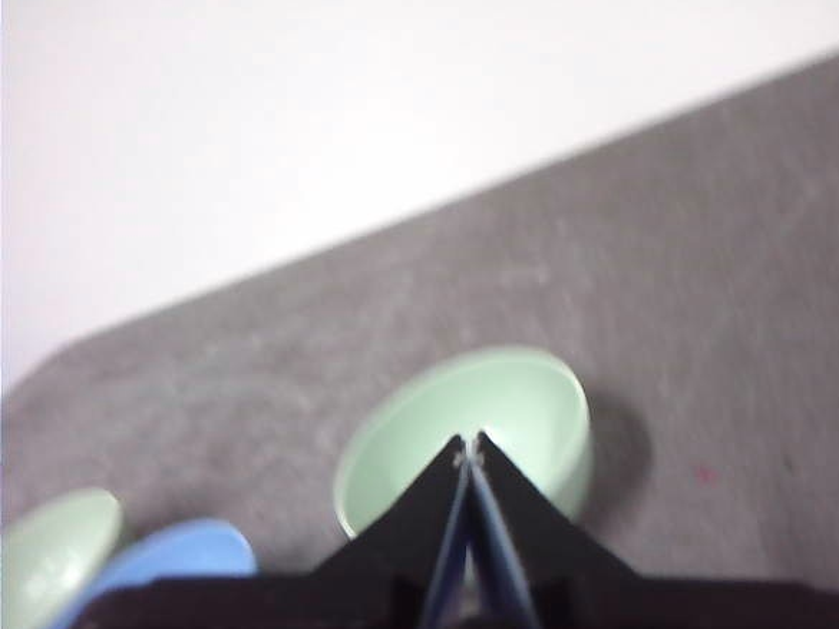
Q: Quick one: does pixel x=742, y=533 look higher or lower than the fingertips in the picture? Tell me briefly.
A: In the picture, pixel x=742, y=533 appears lower than the fingertips.
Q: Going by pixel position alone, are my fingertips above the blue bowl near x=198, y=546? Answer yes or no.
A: Yes.
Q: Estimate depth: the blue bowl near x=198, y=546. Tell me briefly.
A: 36.2 centimetres from the camera.
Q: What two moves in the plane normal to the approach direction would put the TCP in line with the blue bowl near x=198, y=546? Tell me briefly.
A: Approximately 15.1 centimetres to the left and 17.4 centimetres down.
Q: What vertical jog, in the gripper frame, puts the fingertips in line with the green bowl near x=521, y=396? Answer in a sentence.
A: The up/down offset of the green bowl near x=521, y=396 from the tool axis, in the gripper's own frame, is 10.0 centimetres down.
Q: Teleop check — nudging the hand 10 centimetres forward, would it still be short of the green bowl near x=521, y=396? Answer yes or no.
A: yes
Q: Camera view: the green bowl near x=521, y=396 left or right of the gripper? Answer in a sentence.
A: That's right.
